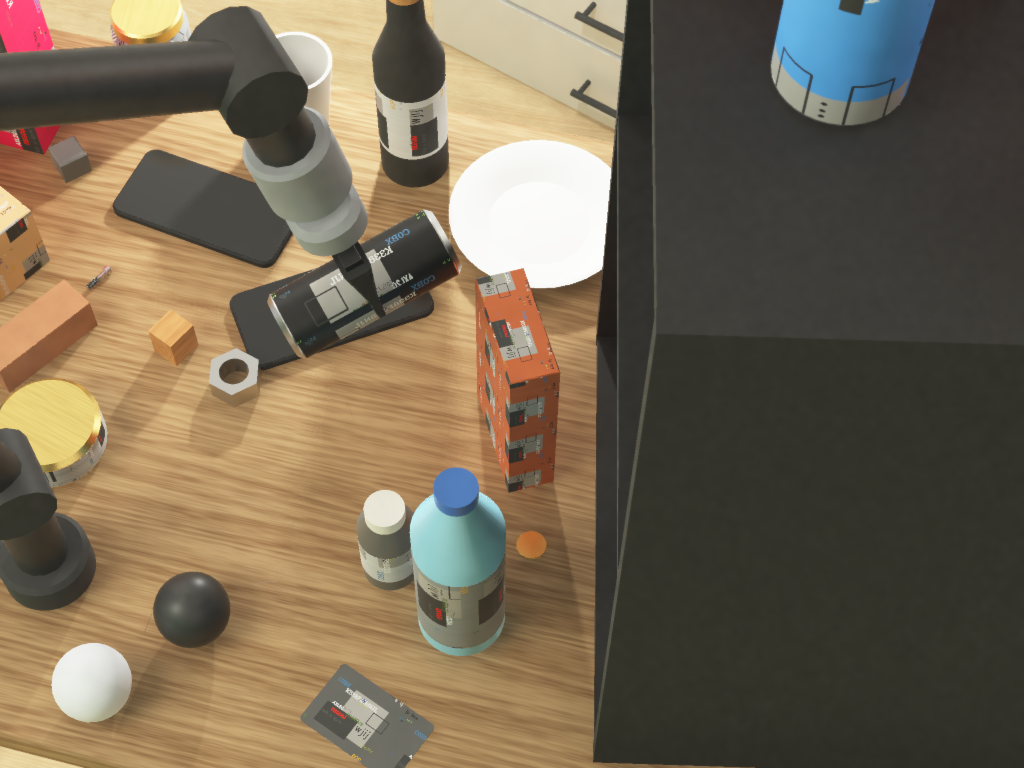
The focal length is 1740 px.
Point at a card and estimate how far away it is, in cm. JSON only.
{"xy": [366, 721], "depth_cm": 128.3}
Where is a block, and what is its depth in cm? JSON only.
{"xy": [173, 337], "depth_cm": 141.6}
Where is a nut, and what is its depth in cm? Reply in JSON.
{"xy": [229, 366], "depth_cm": 142.6}
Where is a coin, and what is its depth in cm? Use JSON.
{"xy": [531, 545], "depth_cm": 135.5}
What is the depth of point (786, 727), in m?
1.193
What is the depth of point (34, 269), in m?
1.480
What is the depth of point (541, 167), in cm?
153.3
